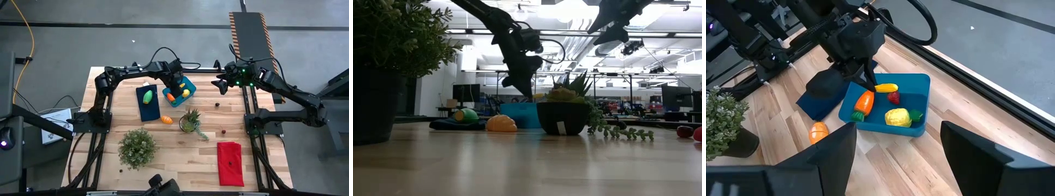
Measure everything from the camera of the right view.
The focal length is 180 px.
the carrot near (864, 102) along-axis distance ahead of gripper - 29.2 cm
the carrot near (864, 102) side relative to gripper (left/right) - left
